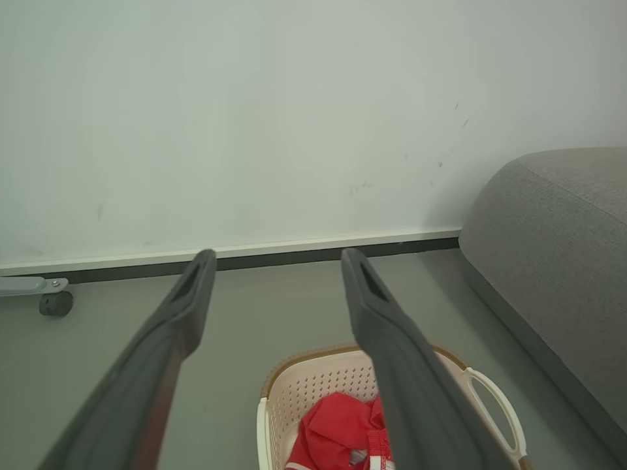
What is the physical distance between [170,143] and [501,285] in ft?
2.233

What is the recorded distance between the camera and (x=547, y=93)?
73.0 centimetres

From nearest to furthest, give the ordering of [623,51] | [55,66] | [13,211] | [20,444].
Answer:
1. [20,444]
2. [55,66]
3. [13,211]
4. [623,51]

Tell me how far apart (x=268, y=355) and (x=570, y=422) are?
52.5 cm

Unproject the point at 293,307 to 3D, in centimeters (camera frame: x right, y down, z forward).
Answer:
(-4.3, 16.2, 69.9)

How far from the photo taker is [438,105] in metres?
0.683

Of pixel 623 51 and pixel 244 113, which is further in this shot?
pixel 623 51

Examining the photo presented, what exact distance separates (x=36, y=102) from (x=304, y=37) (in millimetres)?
471

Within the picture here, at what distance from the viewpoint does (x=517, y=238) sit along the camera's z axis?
1.951 feet

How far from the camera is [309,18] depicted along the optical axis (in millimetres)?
540

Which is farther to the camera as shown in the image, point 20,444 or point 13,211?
point 13,211

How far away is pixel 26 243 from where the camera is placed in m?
0.603

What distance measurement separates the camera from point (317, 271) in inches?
31.64

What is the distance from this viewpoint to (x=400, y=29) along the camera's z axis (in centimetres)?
58.6

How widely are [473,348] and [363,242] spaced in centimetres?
32.5

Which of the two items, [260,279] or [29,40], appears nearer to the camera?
[29,40]

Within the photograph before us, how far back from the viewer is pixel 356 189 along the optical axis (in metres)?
0.743

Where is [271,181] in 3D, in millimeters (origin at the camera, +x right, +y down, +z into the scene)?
(-89, -113, 679)

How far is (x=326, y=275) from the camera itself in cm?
79.5

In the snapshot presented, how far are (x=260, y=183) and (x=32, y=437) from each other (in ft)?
1.945

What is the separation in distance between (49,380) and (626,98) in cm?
135.2

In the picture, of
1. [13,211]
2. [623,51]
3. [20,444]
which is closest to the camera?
[20,444]

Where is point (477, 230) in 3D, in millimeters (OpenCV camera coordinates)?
(332, -9, 682)
